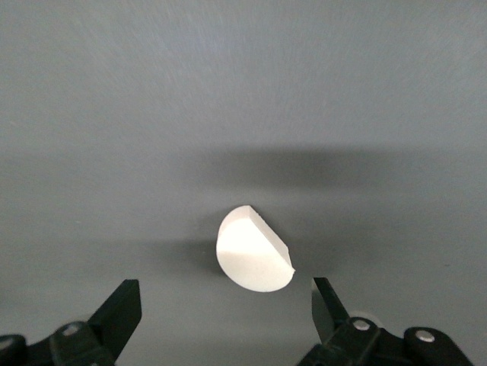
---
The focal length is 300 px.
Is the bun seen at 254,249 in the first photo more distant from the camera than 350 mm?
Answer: No
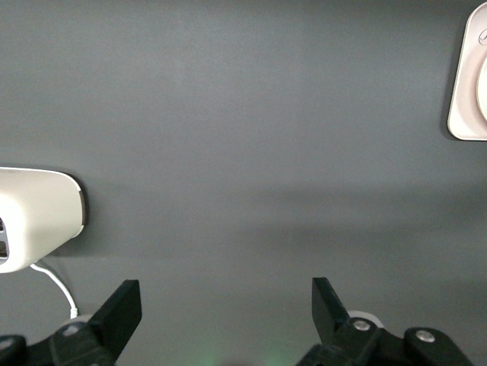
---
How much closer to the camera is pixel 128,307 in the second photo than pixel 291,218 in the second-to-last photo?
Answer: 98 mm
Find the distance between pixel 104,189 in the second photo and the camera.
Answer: 572 mm
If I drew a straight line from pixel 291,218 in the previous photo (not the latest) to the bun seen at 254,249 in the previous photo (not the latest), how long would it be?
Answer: 47 mm
